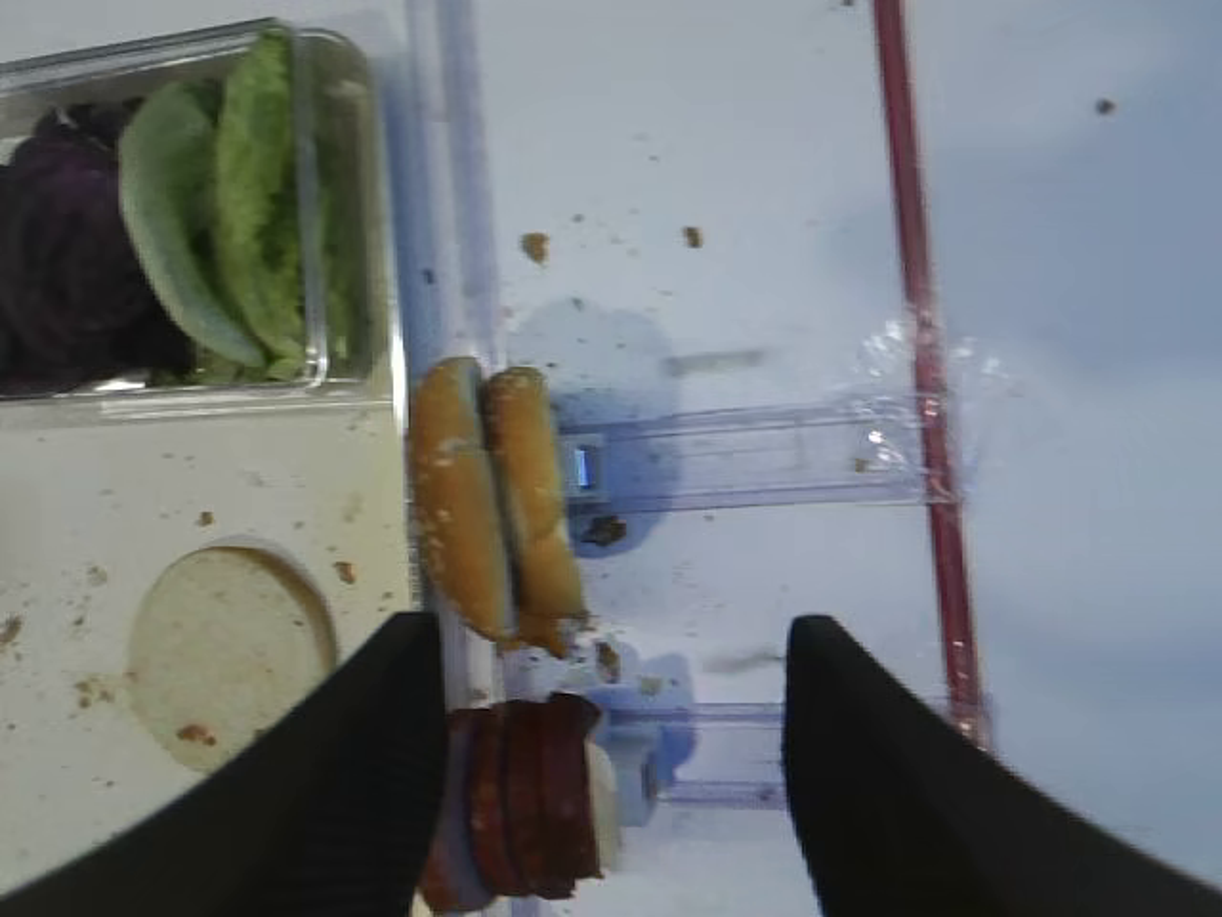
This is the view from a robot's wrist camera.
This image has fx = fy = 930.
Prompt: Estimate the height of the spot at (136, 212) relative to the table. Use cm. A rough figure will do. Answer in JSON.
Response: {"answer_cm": 5}

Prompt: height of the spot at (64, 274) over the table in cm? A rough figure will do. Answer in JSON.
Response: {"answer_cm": 4}

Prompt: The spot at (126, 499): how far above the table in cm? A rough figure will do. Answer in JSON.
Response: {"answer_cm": 0}

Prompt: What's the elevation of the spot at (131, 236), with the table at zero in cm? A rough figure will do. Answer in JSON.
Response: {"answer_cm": 5}

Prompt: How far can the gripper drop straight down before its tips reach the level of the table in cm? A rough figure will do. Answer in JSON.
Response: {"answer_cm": 23}

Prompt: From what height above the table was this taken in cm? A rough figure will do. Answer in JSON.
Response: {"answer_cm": 35}

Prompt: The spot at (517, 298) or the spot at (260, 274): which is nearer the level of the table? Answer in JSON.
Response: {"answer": "spot at (517, 298)"}

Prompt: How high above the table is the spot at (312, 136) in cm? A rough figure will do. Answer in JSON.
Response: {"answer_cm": 4}

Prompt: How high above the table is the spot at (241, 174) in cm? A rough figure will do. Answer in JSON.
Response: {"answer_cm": 5}

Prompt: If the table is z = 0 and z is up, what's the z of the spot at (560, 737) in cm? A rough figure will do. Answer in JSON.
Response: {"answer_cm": 5}

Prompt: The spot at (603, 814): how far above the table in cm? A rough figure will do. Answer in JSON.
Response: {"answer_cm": 5}

